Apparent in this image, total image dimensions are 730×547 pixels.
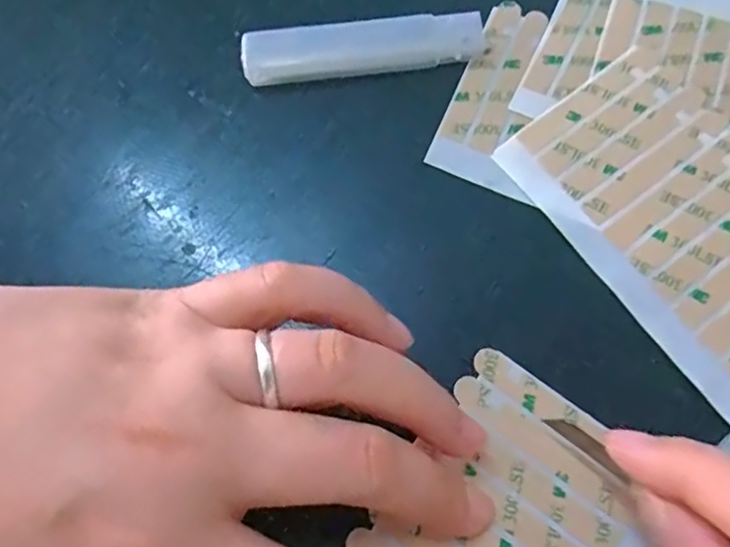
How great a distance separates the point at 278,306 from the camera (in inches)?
6.04

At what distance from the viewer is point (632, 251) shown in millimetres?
202

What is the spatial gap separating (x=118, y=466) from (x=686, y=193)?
187mm

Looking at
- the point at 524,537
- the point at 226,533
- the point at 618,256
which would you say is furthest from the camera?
the point at 618,256

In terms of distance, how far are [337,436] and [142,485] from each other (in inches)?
1.67

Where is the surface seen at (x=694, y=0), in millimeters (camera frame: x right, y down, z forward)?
(118, -98, 223)

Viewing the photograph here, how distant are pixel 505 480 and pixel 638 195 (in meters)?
0.10

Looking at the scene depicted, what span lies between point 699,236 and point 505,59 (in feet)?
0.29

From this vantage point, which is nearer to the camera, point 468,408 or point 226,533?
point 226,533

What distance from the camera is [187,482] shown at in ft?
0.43

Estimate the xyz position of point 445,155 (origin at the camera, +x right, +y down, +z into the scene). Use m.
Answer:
(0.027, -0.040, 0.212)

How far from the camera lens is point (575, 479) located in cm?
18.3

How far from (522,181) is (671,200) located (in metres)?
0.05

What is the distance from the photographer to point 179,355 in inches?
5.65

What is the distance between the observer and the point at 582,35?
0.22 metres

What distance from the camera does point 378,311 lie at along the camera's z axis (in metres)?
0.17

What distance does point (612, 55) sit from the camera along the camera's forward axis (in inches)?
8.69

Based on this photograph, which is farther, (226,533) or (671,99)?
(671,99)

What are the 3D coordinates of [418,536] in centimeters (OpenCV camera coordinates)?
(1.5, 7.6, 17.9)

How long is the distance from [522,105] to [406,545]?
0.15m

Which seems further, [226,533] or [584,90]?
[584,90]

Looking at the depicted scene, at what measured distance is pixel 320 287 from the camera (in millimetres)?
157

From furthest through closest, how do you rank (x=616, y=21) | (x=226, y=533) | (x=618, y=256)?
(x=616, y=21) > (x=618, y=256) > (x=226, y=533)
